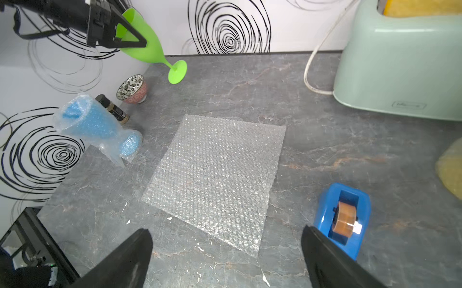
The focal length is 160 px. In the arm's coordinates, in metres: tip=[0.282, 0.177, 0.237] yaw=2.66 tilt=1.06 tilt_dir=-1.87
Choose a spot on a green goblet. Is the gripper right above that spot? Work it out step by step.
Green goblet: pixel (143, 54)
Going straight down, the gripper lands at: (268, 247)
Offset right in the image ≈ -0.234 m
Offset up in the image ≈ 0.381 m
Image right, in the arm's axes = (cos(yaw), sin(yaw)) = (cos(2.66), sin(2.66)) = (-0.886, 0.463)
Image up, in the arm's axes = (-sin(yaw), cos(yaw)) = (-0.463, -0.886)
Move = offset right × image right + offset up × image up = -0.234 × (-0.886, 0.463) + 0.381 × (-0.463, -0.886) = (0.031, -0.446) m
New position = tip + move = (0.282, 0.177) + (0.031, -0.446) = (0.313, -0.269) m
Distance to move = √(0.031² + (-0.446)²) = 0.447 m
Lined up (within 0.02 m)? 0.447 ≥ 0.02, so no
